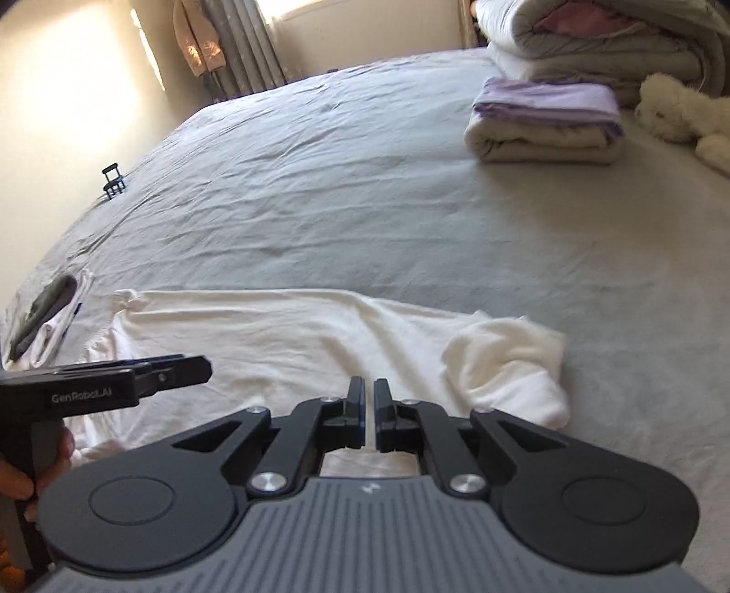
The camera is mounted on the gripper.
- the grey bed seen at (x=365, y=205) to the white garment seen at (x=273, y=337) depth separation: 10.4 cm.
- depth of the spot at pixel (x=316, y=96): 90.2 cm.
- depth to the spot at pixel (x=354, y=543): 4.0 cm.
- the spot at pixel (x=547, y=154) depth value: 33.0 cm.
